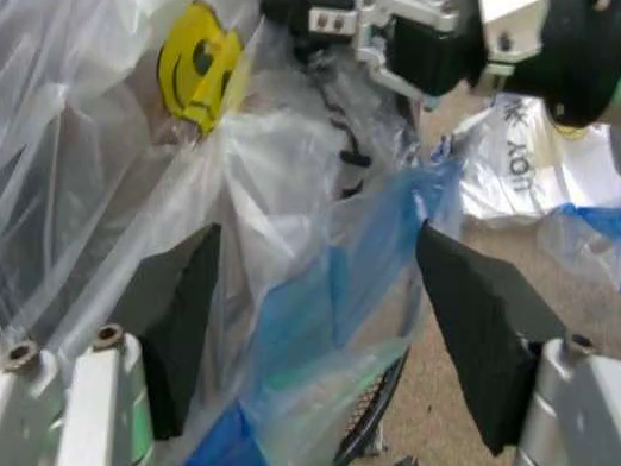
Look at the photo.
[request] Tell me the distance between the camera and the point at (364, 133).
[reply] 248 millimeters
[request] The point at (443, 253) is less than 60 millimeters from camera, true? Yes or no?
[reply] No
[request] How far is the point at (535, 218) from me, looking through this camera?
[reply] 624 millimeters
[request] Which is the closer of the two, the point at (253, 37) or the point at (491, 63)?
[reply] The point at (491, 63)
